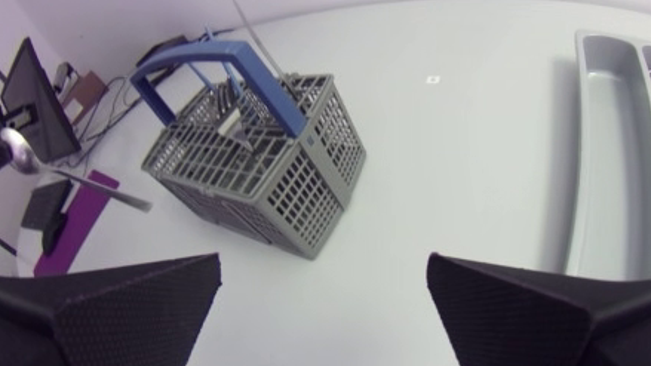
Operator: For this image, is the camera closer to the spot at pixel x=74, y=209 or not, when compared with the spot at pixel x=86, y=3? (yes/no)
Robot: Yes
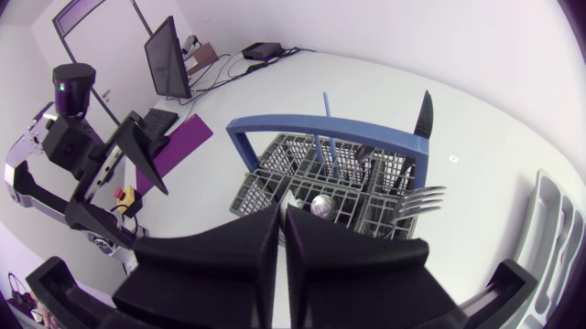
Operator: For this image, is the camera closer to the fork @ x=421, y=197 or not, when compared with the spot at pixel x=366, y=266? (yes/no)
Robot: No
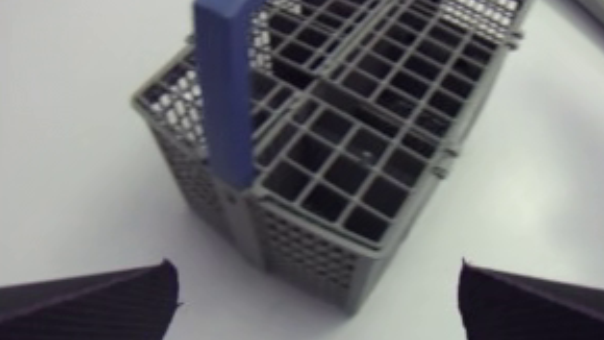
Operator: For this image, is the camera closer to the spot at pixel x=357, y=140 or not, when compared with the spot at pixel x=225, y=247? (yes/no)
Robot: Yes
